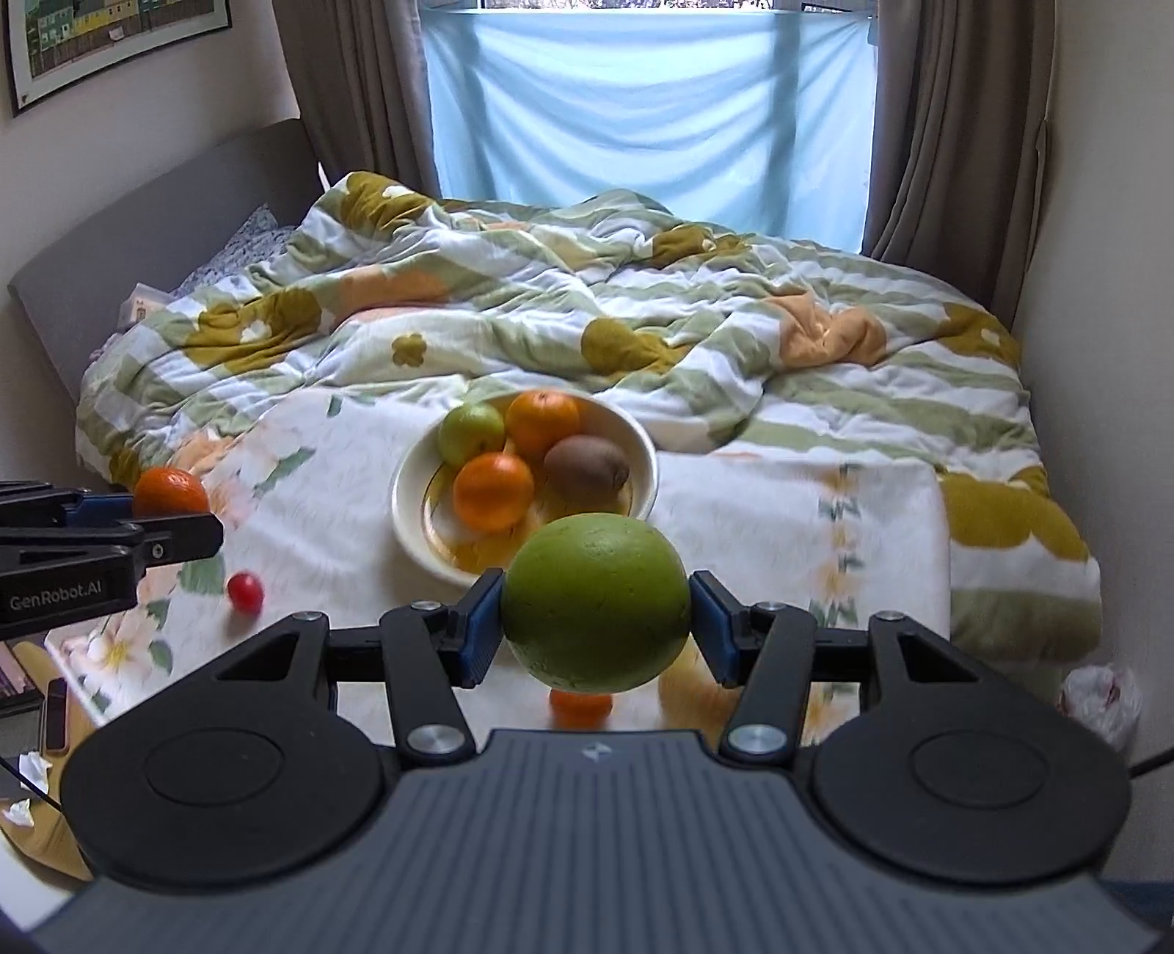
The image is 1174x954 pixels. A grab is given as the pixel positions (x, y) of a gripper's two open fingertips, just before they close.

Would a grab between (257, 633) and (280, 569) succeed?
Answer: No

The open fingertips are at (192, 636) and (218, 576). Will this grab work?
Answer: No

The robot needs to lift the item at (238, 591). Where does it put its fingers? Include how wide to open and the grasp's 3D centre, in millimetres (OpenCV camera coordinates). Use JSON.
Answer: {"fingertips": [[230, 620], [273, 576]], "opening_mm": 51, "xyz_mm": [-256, 110, 340]}

